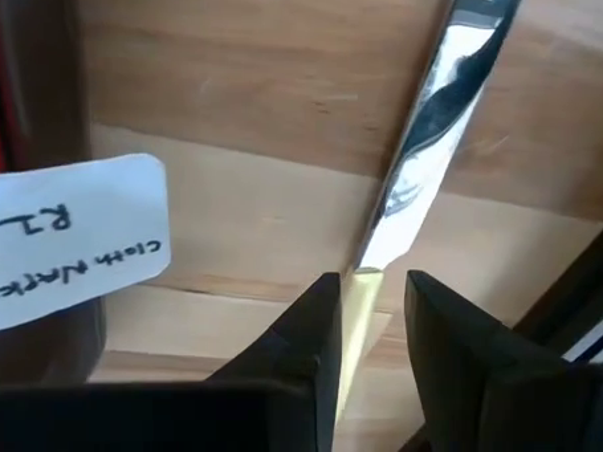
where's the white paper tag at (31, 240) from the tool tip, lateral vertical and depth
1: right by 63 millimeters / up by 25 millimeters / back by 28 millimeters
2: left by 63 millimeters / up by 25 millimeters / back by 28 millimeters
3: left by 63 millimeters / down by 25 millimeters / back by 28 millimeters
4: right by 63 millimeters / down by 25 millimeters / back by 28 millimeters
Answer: 2
